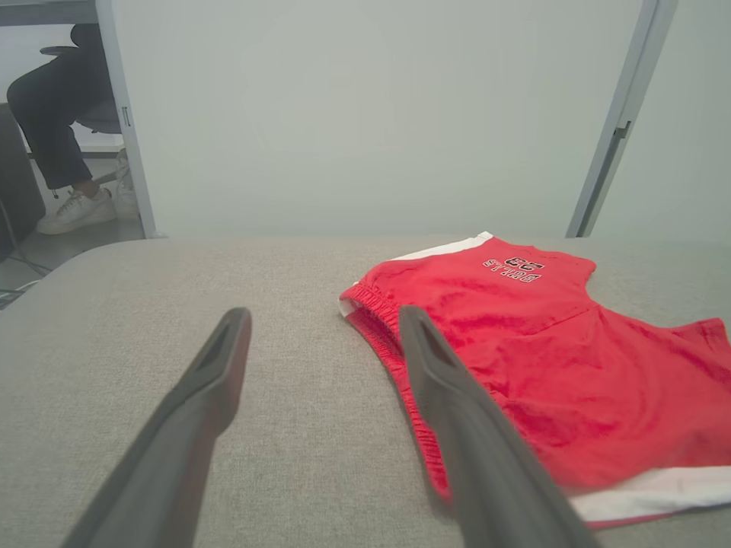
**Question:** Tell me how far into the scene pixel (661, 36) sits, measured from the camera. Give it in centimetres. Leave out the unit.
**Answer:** 76.0

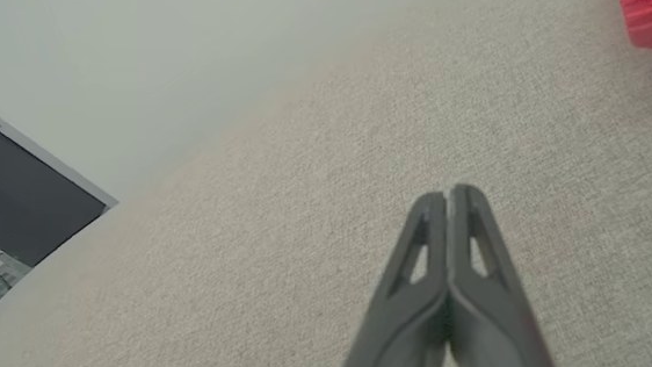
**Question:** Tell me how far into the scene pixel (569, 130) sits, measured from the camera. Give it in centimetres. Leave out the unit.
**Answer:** 23.5

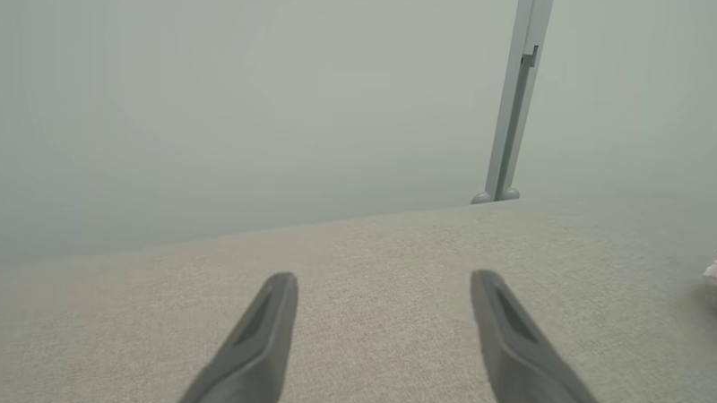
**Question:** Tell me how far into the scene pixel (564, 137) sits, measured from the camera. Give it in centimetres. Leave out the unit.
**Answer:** 89.5

